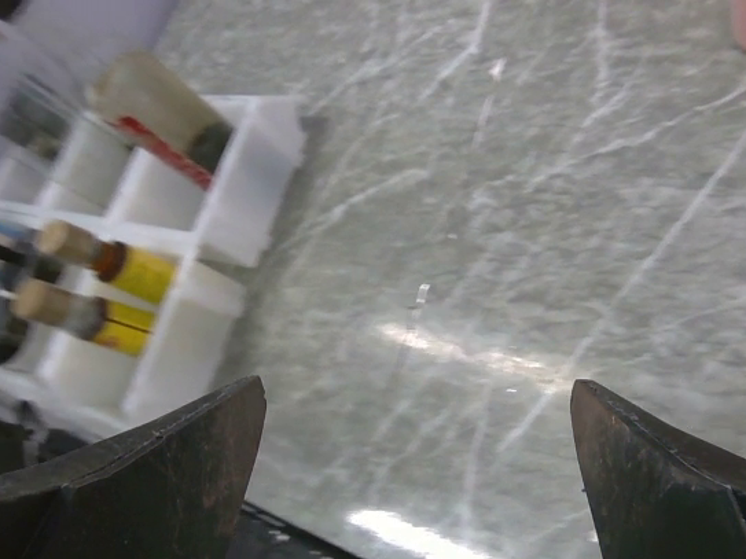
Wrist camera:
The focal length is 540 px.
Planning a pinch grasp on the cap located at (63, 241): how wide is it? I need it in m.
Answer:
0.025 m
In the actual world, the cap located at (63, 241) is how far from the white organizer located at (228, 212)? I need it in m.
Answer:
0.125 m
